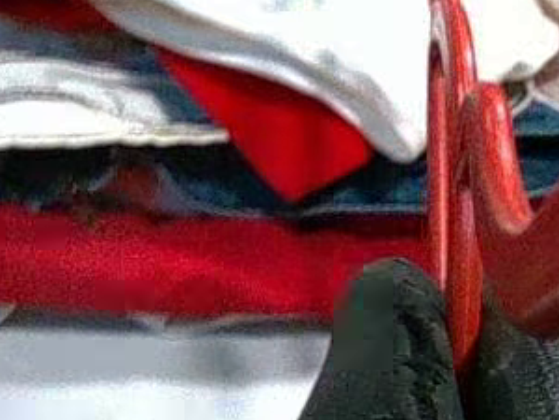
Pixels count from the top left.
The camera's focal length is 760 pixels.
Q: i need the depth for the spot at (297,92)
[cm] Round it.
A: 27 cm
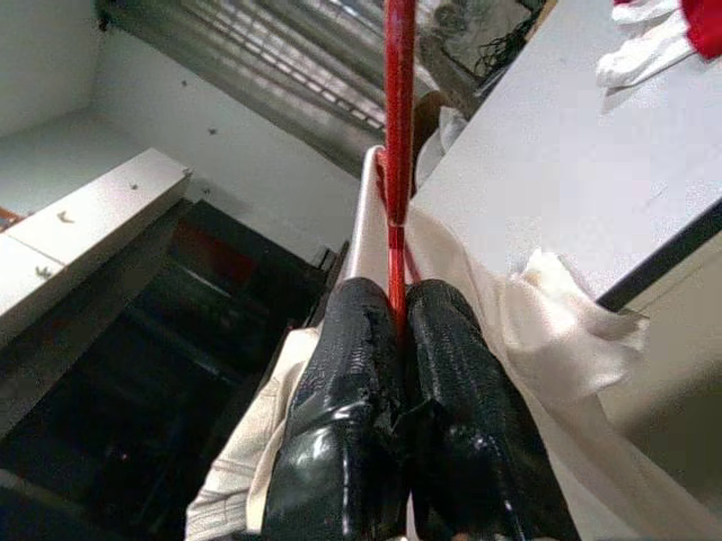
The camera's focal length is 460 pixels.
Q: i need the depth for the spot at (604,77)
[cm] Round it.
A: 40 cm
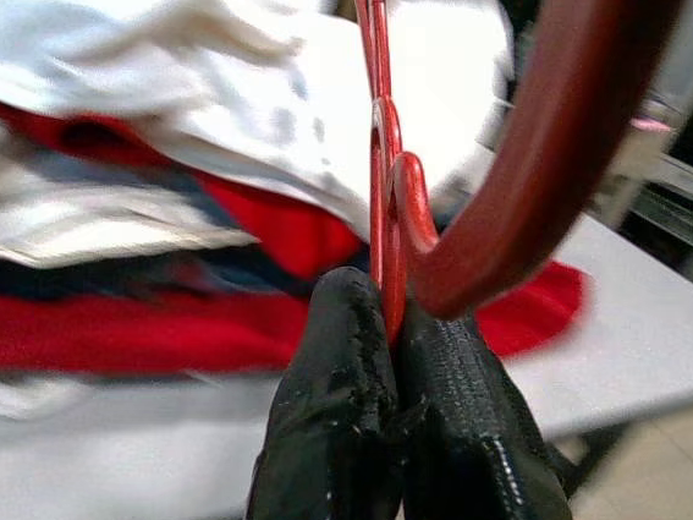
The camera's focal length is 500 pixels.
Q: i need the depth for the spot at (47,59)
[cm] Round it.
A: 20 cm
